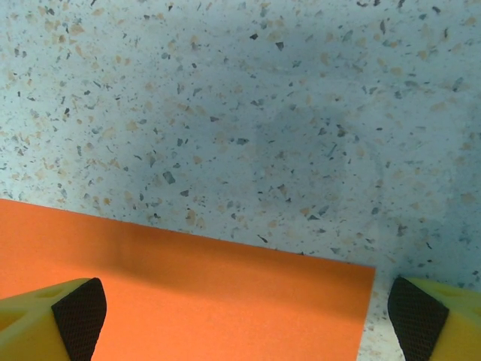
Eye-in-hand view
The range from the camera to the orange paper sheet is 10.7 cm.
